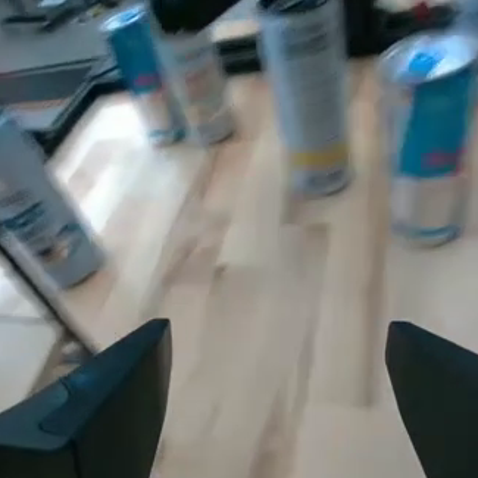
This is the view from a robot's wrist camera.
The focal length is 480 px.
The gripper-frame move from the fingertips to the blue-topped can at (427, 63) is 4 inches to the right, 3 inches up and 7 inches forward.
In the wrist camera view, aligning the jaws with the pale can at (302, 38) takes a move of 1 inch to the right and 3 inches up.
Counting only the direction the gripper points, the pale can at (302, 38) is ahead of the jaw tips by 10 inches.
